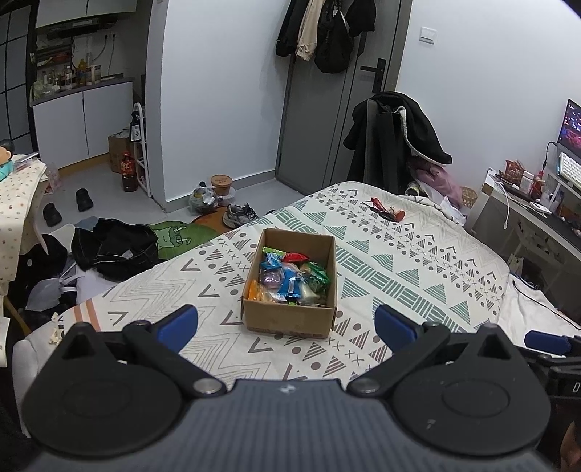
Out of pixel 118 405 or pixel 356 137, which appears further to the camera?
pixel 356 137

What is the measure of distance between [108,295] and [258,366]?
0.349m

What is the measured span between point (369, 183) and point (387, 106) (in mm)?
356

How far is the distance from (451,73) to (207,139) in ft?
4.640

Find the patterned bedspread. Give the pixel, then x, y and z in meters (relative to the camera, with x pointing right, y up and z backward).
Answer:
[399,261], at (0.303, -0.056, -0.683)

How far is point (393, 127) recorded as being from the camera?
895mm

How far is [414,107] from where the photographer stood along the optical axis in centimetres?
96.8

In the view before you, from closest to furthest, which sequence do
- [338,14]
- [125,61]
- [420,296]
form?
[420,296] → [338,14] → [125,61]

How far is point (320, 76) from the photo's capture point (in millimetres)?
1494

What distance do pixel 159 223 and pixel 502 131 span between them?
1.879 metres

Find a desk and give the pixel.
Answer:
[536,221]

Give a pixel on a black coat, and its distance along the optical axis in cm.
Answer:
(396,142), 99.5 cm

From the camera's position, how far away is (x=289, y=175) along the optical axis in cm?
202.2

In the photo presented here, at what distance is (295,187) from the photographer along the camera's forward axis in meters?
2.023

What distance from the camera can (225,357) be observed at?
0.417m

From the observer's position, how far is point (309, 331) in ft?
1.478

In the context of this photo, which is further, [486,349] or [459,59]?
[459,59]

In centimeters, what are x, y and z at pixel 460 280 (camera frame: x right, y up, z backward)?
(48.4, -10.9, -63.5)

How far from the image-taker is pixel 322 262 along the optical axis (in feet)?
1.997

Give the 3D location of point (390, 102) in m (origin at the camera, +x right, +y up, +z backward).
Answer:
(0.445, 0.600, -0.998)

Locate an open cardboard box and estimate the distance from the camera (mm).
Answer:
[289, 320], 438 mm
